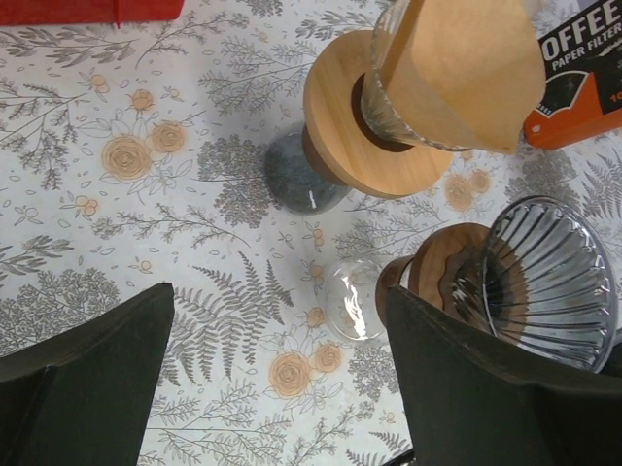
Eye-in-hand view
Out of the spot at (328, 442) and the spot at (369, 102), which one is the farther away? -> the spot at (328, 442)
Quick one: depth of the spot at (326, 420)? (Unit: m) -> approximately 0.383 m
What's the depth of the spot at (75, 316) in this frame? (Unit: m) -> approximately 0.308 m
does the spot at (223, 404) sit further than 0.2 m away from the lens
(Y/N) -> Y
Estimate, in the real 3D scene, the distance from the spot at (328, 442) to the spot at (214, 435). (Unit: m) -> approximately 0.107 m
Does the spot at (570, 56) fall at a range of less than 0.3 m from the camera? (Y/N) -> N
